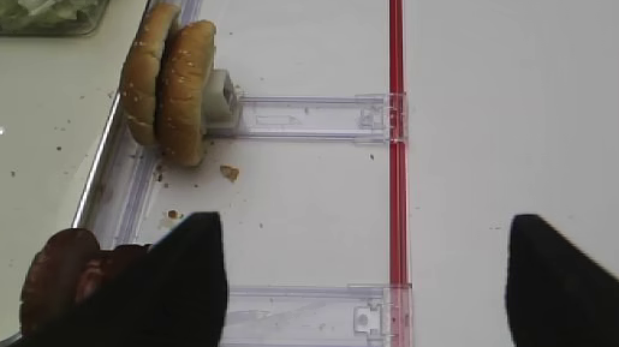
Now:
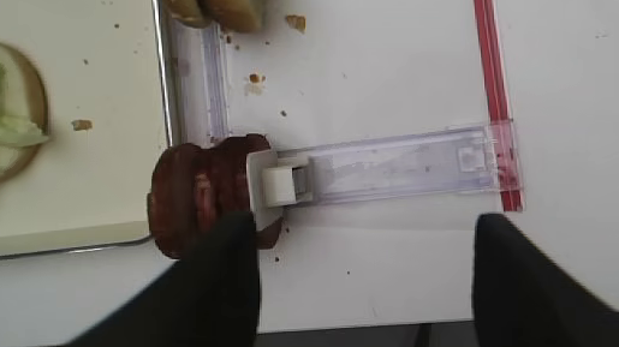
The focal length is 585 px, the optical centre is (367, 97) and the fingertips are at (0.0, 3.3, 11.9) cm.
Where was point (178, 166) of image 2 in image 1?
[76, 242]
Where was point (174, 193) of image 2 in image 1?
[64, 263]
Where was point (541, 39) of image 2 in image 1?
[444, 221]
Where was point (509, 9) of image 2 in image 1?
[418, 193]
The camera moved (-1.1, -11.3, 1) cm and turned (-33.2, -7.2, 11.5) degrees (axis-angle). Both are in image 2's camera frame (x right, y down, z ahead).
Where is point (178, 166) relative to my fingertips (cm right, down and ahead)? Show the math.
In image 1: (76, 242)
Lens distortion: small
With the camera's turn undone = (76, 242) rotated by (33.2, 7.2, -11.5) degrees = (162, -57)
Disparity in y = -57 − 166 = -223 px
Pixels from centre = -57 − 97 = -154 px
Depth = (focal length × move down − pixels from centre × move ahead) ÷ disparity = (585 × (-11.3) − (-154) × 1) ÷ (-223) = (-6610.5 − (-154)) ÷ (-223) = -6456.5 ÷ (-223) = 29.0 cm
Right of the camera = (x − centre x) × depth ÷ focal length = (178 − 367) × 29.0 ÷ 585 = -9.4 cm
Down from the camera = (y − centre y) × depth ÷ focal length = (166 − 97) × 29.0 ÷ 585 = 3.4 cm
Offset = (right, down, depth) − fingertips = (-9.4, 3.4, 29.0) − (0.0, 3.3, 11.9) = (-9.4, 0.1, 17.1) cm
Between the fingers? no
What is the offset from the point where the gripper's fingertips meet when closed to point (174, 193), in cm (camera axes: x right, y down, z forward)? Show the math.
In image 1: (64, 263)
Lens distortion: small
With the camera's turn undone = (64, 263) rotated by (33.2, 7.2, -11.5) degrees = (160, -36)
Disparity in y = -36 − 193 = -229 px
Pixels from centre = -36 − 97 = -133 px
Depth = (focal length × move down − pixels from centre × move ahead) ÷ disparity = (585 × (-11.3) − (-133) × 1) ÷ (-229) = (-6610.5 − (-133)) ÷ (-229) = -6477.5 ÷ (-229) = 28.3 cm
Right of the camera = (x − centre x) × depth ÷ focal length = (174 − 367) × 28.3 ÷ 585 = -9.3 cm
Down from the camera = (y − centre y) × depth ÷ focal length = (193 − 97) × 28.3 ÷ 585 = 4.6 cm
Offset = (right, down, depth) − fingertips = (-9.3, 4.6, 28.3) − (0.0, 3.3, 11.9) = (-9.3, 1.3, 16.4) cm
Between the fingers? no
